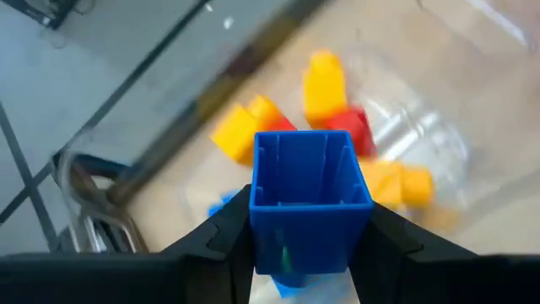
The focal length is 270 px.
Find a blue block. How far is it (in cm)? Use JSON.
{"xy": [310, 198], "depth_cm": 11.0}
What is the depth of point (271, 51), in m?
0.26
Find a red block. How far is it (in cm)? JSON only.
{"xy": [349, 121], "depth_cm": 17.3}
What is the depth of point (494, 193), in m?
0.19
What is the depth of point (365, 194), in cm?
7.4
